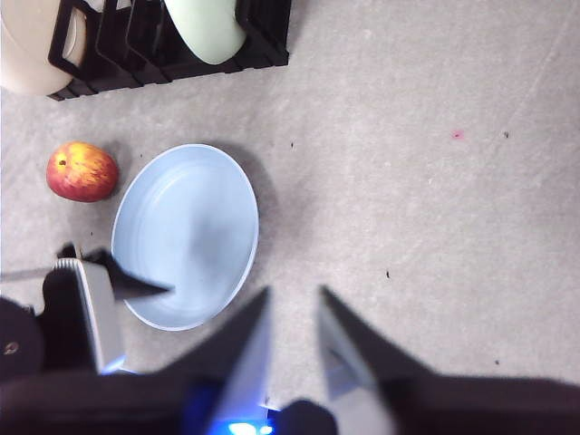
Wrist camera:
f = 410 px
Prompt: Reading the photo right to left like a line of Arabic text, do you come to the apple after or before the photo's centre?
Response: After.

Prompt: If the two vertical halves of the frame changed places, would the apple be found to the right of the centre line?
Response: Yes.

